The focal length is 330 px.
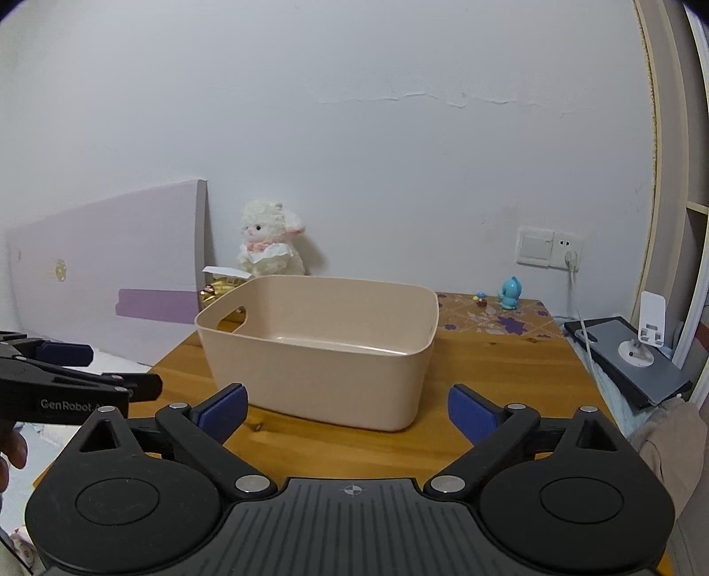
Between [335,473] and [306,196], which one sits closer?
[335,473]

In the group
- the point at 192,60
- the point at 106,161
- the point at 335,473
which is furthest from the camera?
the point at 106,161

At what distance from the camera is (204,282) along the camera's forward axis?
825 millimetres

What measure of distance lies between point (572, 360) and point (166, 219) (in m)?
1.00

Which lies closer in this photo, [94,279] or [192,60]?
[192,60]

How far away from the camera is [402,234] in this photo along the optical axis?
744 mm

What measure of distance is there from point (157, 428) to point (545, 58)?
883mm

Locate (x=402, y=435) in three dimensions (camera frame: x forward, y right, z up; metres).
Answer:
(0.370, 0.056, -0.147)

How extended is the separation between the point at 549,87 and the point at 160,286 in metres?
1.12

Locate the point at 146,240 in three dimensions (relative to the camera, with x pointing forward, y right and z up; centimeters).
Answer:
(79.4, -59.2, 20.0)

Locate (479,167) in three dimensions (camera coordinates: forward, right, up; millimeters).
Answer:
(644, 275, 316)

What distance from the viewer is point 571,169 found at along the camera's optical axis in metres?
0.59

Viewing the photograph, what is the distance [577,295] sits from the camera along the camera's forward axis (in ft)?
2.33

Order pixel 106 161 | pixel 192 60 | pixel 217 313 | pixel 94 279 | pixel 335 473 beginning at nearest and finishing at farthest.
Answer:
pixel 335 473
pixel 217 313
pixel 192 60
pixel 106 161
pixel 94 279

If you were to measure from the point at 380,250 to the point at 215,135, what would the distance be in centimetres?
52.3

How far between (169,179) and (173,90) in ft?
0.88

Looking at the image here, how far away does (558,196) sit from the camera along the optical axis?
629 mm

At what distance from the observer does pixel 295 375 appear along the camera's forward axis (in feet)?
1.14

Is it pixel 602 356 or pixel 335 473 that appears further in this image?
pixel 602 356

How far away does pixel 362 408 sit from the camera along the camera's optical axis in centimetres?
34.9

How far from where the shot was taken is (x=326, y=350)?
32.1 centimetres

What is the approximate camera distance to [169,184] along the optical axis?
786 millimetres

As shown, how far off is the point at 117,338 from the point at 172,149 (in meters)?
0.64
